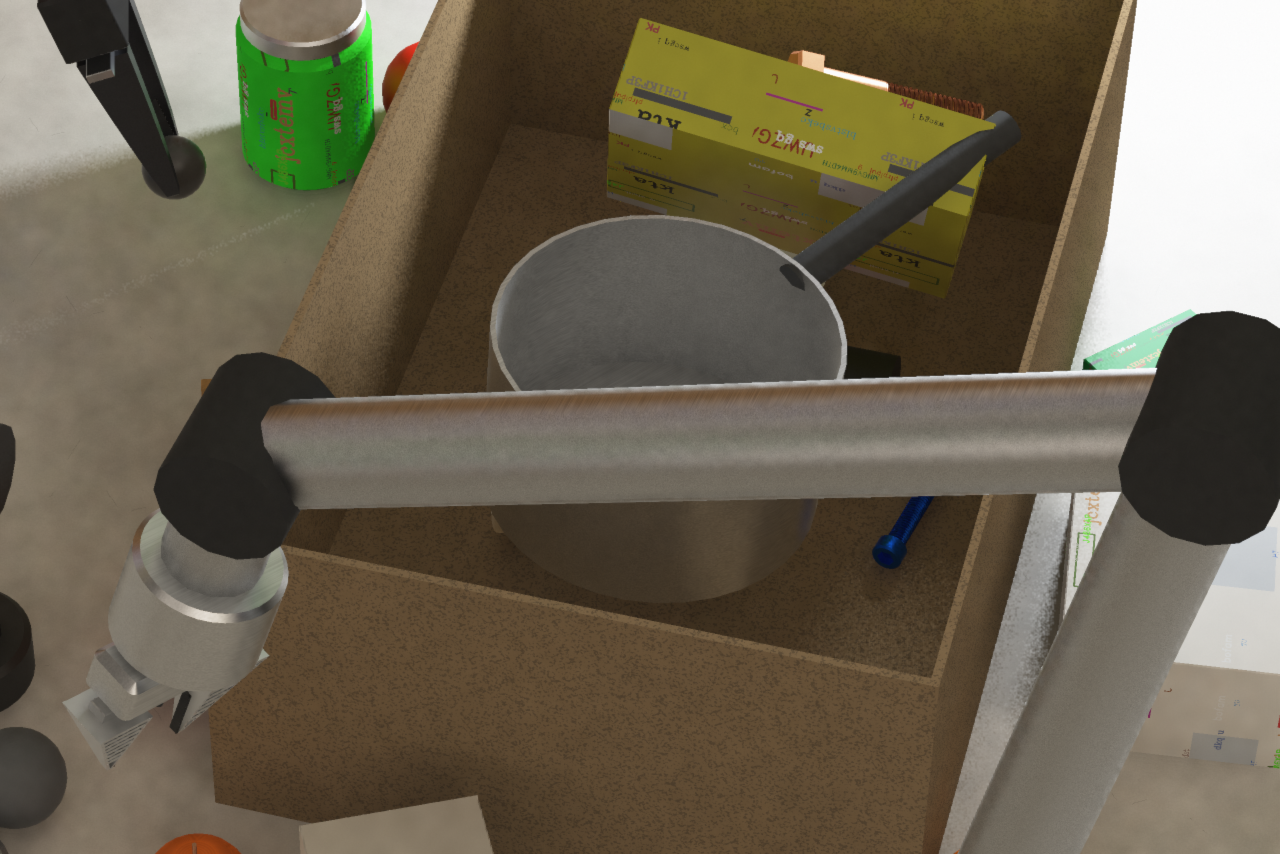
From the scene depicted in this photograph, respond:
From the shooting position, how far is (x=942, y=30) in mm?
2750

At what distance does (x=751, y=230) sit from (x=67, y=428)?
433mm

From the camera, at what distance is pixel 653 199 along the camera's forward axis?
8.890 ft

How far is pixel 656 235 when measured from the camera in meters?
2.551

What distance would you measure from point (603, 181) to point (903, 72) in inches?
8.42

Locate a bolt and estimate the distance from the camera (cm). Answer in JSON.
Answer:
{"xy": [900, 533], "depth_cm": 262.6}

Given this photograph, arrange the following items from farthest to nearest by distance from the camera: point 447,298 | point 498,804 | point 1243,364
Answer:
point 447,298, point 498,804, point 1243,364

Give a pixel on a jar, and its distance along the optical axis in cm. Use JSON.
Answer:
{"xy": [305, 90], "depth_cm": 278.4}

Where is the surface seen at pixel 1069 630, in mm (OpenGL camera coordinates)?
(178, -84, -1837)

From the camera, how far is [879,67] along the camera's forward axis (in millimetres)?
2783

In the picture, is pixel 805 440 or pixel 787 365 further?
pixel 787 365

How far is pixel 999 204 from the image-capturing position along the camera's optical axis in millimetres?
2838

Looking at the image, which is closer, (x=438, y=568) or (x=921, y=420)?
(x=921, y=420)

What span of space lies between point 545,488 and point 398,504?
0.270ft

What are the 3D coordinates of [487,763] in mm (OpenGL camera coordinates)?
(-83, -183, -2408)

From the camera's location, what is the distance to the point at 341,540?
263.3cm

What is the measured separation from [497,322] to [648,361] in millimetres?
156

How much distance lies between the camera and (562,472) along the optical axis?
1.874 m

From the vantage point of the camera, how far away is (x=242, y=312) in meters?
2.772
